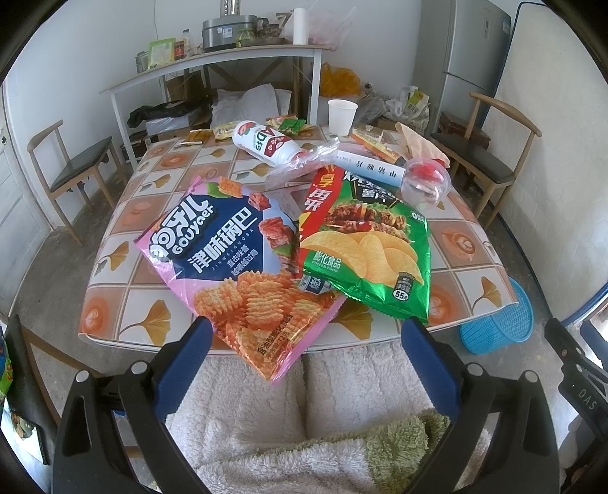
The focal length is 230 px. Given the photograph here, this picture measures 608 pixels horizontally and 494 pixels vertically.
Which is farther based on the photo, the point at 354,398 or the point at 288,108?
the point at 288,108

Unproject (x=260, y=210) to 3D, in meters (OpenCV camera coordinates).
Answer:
(-0.044, -0.045, 0.229)

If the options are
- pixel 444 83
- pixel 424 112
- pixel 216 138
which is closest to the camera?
pixel 216 138

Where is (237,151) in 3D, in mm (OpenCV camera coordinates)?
(-142, -220, 449)

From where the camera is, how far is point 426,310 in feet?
0.626

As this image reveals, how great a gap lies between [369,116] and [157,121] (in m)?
1.289

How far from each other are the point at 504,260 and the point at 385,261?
122.4cm

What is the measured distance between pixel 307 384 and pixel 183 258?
192 millimetres

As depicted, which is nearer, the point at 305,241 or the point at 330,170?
the point at 305,241

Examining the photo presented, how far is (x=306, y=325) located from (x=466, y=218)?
34.2cm

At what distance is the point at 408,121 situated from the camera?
1.312 metres

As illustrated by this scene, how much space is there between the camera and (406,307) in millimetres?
194

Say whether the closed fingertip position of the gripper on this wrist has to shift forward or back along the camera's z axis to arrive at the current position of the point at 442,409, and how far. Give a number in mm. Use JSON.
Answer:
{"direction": "back", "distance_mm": 72}

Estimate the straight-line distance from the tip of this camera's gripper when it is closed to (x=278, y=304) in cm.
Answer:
7.5

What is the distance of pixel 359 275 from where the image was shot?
0.655ft

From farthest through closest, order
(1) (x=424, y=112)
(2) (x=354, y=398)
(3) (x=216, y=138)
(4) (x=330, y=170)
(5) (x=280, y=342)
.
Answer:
(1) (x=424, y=112) → (3) (x=216, y=138) → (4) (x=330, y=170) → (2) (x=354, y=398) → (5) (x=280, y=342)

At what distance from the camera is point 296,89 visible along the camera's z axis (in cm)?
132.9

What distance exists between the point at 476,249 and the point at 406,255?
0.177 m

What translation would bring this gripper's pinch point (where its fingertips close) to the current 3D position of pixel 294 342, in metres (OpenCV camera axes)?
(-0.007, 0.033, 0.044)

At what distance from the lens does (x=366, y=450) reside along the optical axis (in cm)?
13.8

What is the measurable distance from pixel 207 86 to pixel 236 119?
33.26 inches

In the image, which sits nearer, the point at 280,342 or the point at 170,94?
the point at 280,342

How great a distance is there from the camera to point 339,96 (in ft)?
4.774

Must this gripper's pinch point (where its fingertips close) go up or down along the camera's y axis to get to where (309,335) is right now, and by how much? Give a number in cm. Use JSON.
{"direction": "down", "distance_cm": 2.9}

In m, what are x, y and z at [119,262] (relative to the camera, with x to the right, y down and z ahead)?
(-0.248, 0.010, 0.242)

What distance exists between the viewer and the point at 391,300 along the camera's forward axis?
196 mm

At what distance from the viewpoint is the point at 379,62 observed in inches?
58.09
